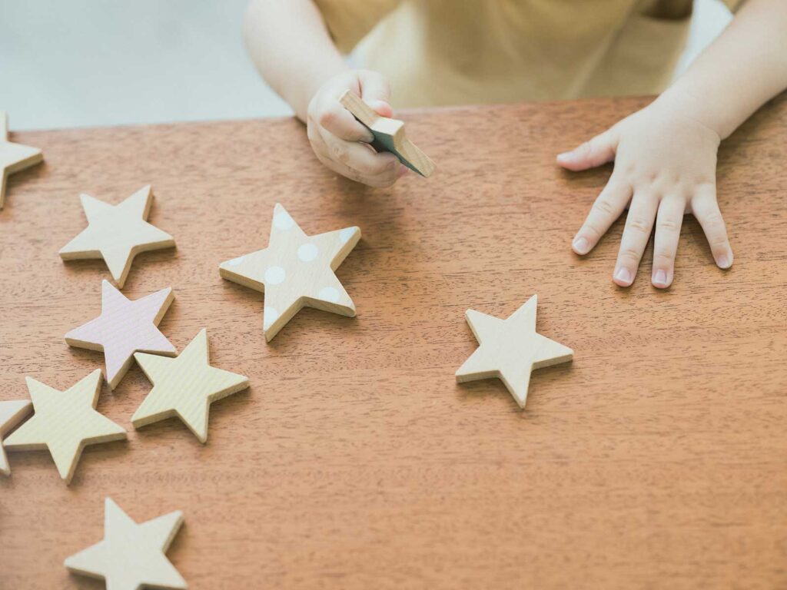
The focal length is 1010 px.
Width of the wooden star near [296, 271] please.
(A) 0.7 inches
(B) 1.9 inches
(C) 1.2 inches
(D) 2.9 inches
D
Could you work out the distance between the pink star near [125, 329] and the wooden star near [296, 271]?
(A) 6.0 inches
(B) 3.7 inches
B
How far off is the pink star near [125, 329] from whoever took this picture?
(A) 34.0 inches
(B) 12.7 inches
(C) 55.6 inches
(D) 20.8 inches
D
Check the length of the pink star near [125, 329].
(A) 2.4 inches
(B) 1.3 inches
A
